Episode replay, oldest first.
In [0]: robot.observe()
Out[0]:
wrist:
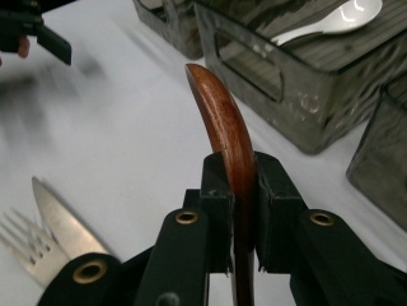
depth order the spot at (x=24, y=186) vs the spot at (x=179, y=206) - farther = The spot at (x=24, y=186).
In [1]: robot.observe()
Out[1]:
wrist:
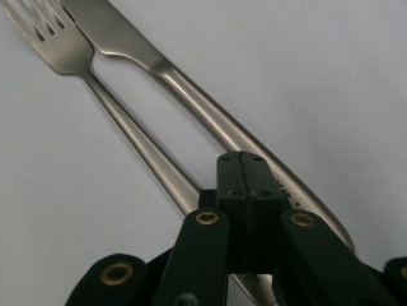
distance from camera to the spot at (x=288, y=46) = 13.1 cm.
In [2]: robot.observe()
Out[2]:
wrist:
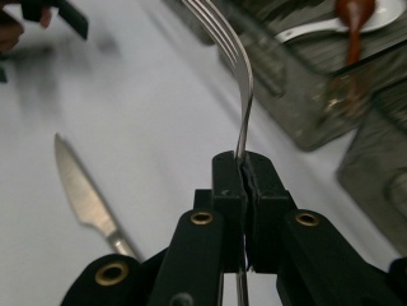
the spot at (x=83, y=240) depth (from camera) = 19.8 cm.
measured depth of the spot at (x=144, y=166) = 22.9 cm.
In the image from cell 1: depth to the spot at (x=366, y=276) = 5.0 cm.
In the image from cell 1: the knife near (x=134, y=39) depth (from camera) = 13.5 cm.
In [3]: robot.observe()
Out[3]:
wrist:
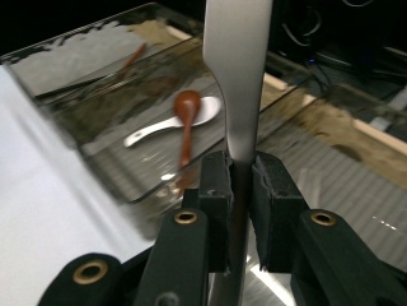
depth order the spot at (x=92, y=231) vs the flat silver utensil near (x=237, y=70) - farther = The spot at (x=92, y=231).
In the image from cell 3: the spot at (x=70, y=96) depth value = 32.0 cm.
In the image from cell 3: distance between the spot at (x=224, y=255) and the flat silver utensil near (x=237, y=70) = 5.2 cm.
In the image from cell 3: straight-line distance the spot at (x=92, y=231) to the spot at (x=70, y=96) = 15.4 cm.
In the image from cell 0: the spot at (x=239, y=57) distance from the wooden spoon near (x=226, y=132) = 23.3 cm.
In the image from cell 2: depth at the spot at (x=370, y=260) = 16.3 cm.
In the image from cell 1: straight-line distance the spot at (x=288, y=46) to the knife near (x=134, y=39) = 7.4 cm.
